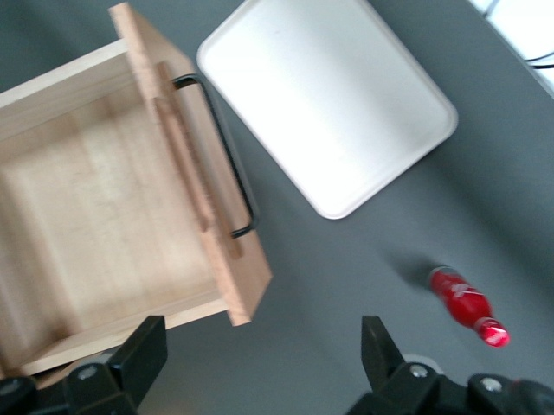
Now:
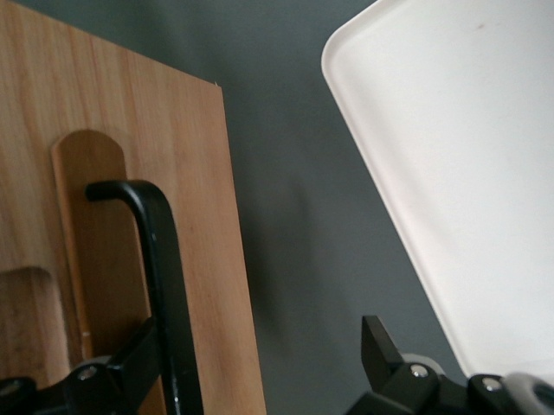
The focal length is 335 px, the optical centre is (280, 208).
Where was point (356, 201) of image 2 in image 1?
[232, 141]
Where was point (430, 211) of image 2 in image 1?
[272, 135]
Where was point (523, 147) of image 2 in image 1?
[304, 90]
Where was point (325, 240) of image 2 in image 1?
hidden
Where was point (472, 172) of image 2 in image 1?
[286, 108]
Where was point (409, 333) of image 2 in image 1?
[281, 208]
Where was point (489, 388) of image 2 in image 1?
on the gripper
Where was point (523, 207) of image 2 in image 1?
[313, 120]
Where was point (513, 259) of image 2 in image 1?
[317, 148]
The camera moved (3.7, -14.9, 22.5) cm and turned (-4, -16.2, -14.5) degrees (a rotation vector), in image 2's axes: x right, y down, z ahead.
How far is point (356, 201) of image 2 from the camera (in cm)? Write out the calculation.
Match in image 1: (232, 141)
Lens distortion: small
With the camera's turn undone = (232, 141) rotated by (4, 16.2, 14.5) degrees = (348, 118)
Parallax in y = 118 − 201 = -83 px
Pixels from centre = 118 − 208 = -90 px
Depth = (focal length × move down − pixels from centre × move ahead) / parallax = (335 × (-14.9) − (-90) × 22.5) / (-83) = (-4991.5 − (-2025)) / (-83) = -2966.5 / (-83) = 35.7 cm
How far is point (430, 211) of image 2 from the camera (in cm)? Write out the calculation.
Match in image 1: (272, 135)
Lens distortion: small
With the camera's turn undone = (272, 135) rotated by (4, 16.2, 14.5) degrees = (392, 119)
Parallax in y = 119 − 211 = -92 px
Pixels from centre = 119 − 208 = -89 px
Depth = (focal length × move down − pixels from centre × move ahead) / parallax = (335 × (-14.9) − (-89) × 22.5) / (-92) = (-4991.5 − (-2002.5)) / (-92) = -2989 / (-92) = 32.5 cm
